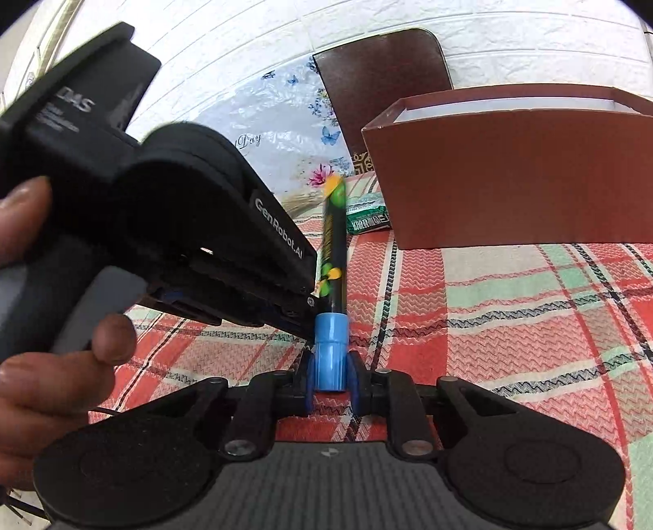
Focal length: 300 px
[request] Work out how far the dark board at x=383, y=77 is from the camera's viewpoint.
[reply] Around 16.3 inches.
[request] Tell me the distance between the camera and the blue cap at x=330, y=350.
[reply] The depth is 5.1 inches.
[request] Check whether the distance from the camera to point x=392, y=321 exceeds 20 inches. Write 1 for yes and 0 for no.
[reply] 0
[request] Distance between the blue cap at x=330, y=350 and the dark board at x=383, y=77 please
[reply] The distance is about 18.8 inches.
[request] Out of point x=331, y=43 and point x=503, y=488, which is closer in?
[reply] Going with point x=503, y=488.
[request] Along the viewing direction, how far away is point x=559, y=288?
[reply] The camera is 5.8 inches from point x=559, y=288.
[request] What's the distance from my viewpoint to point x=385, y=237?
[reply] Maybe 11.3 inches.
